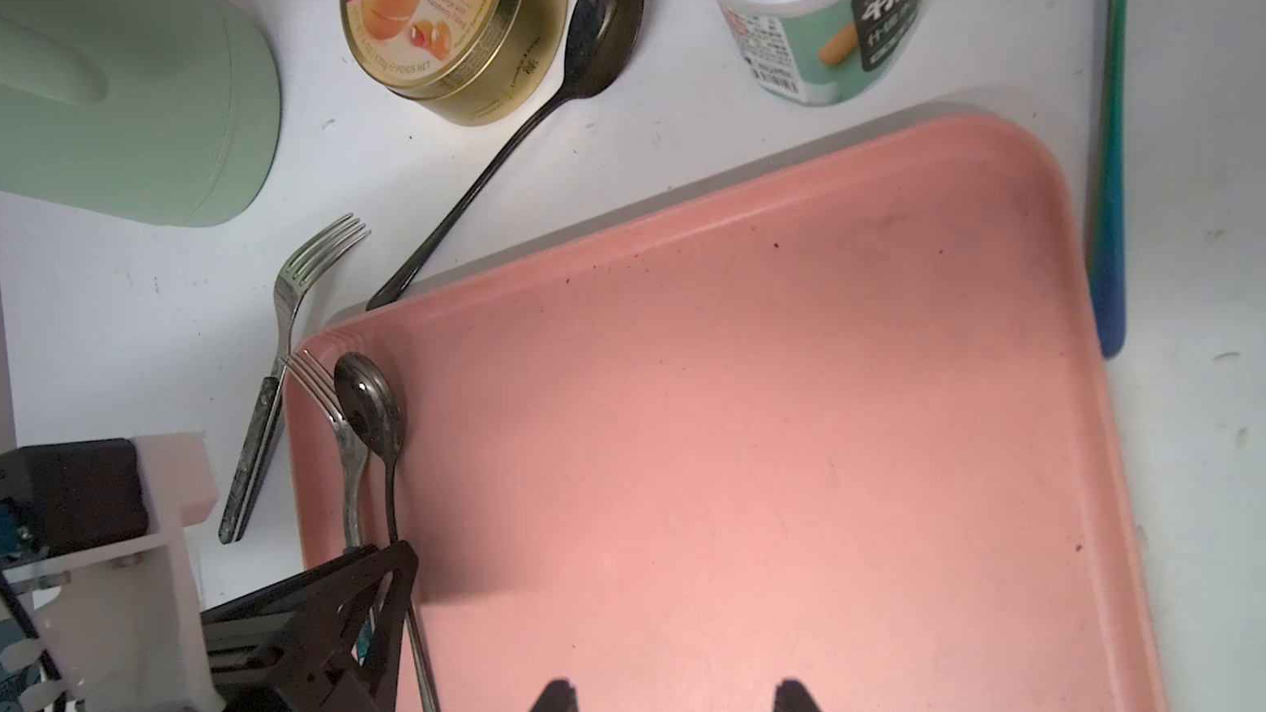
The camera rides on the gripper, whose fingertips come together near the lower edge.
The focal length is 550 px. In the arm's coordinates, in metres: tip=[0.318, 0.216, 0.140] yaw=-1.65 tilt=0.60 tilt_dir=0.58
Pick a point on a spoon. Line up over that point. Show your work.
Spoon: pixel (607, 13)
Going straight down, the gripper lands at: (802, 540)
Gap right in the picture ≈ -0.076 m
Gap up in the picture ≈ 0.197 m
Picture right, in the arm's axes = (cos(yaw), sin(yaw)) = (cos(-1.65), sin(-1.65)) = (-0.079, -0.997)
Picture up, in the arm's axes = (-sin(yaw), cos(yaw)) = (0.997, -0.079)
Move = gap right × picture right + gap up × picture up = -0.076 × (-0.079, -0.997) + 0.197 × (0.997, -0.079) = (0.202, 0.060) m
Target = tip + move = (0.318, 0.216) + (0.202, 0.060) = (0.520, 0.276) m
Distance to move = √(0.202² + 0.060²) = 0.211 m
Lined up to begin with (within 0.02 m)? 0.211 ≥ 0.02, so no
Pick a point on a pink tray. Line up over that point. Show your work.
Pink tray: pixel (759, 462)
Going straight down, the gripper lands at: (802, 540)
Gap right in the picture ≈ -0.018 m
Gap up in the picture ≈ 0.028 m
Picture right, in the arm's axes = (cos(yaw), sin(yaw)) = (cos(-1.65), sin(-1.65)) = (-0.079, -0.997)
Picture up, in the arm's axes = (-sin(yaw), cos(yaw)) = (0.997, -0.079)
Move = gap right × picture right + gap up × picture up = -0.018 × (-0.079, -0.997) + 0.028 × (0.997, -0.079) = (0.029, 0.016) m
Target = tip + move = (0.318, 0.216) + (0.029, 0.016) = (0.347, 0.232) m
Distance to move = √(0.029² + 0.016²) = 0.033 m
Lined up to begin with (within 0.02 m)? 0.033 ≥ 0.02, so no
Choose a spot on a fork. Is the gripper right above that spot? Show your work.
Fork: pixel (331, 243)
Going straight down, the gripper lands at: (802, 540)
Gap right in the picture ≈ -0.260 m
Gap up in the picture ≈ 0.131 m
Picture right, in the arm's axes = (cos(yaw), sin(yaw)) = (cos(-1.65), sin(-1.65)) = (-0.079, -0.997)
Picture up, in the arm's axes = (-sin(yaw), cos(yaw)) = (0.997, -0.079)
Move = gap right × picture right + gap up × picture up = -0.260 × (-0.079, -0.997) + 0.131 × (0.997, -0.079) = (0.151, 0.249) m
Target = tip + move = (0.318, 0.216) + (0.151, 0.249) = (0.469, 0.465) m
Distance to move = √(0.151² + 0.249²) = 0.291 m
Lined up (within 0.02 m)? 0.291 ≥ 0.02, so no
